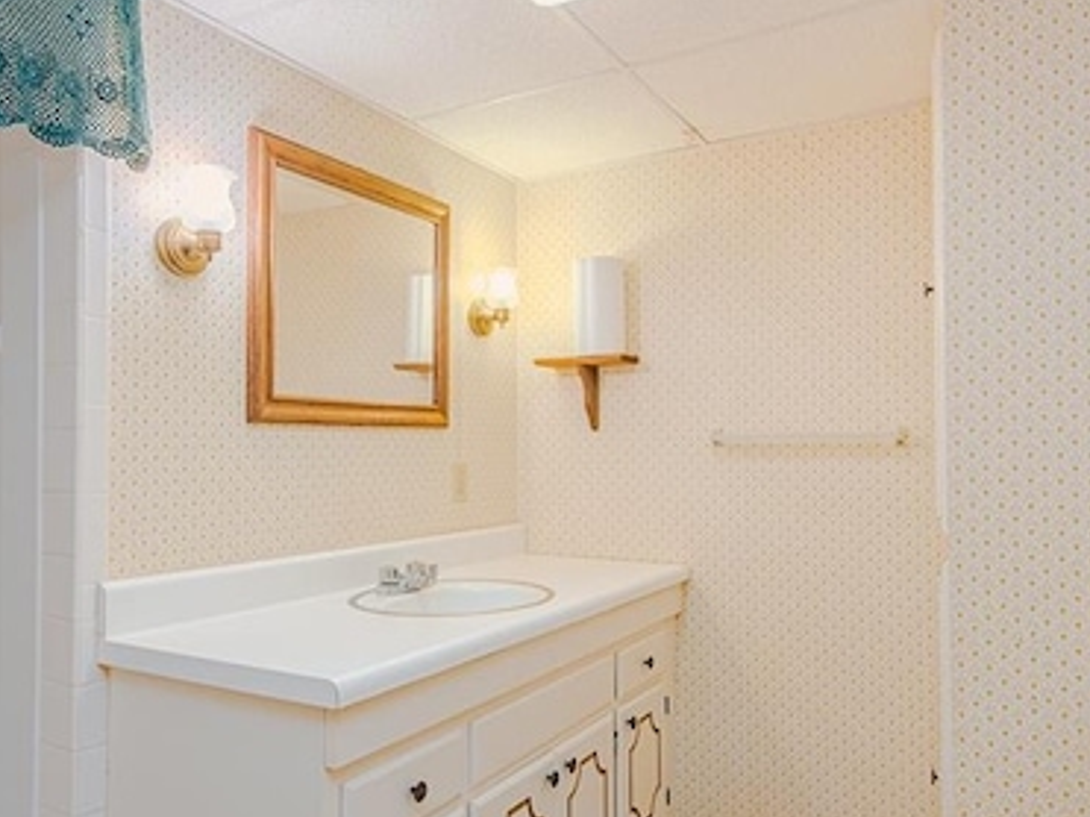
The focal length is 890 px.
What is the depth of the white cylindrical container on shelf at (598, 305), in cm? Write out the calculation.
Edges: (599, 255), (602, 356)
True size ≈ 29.8 cm
Apparent size = √((602 − 599)² + (356 − 255)²) = 101 px
Depth = focal length × true size ÷ apparent size = 890 × 29.8 ÷ 101 = 262.6 cm
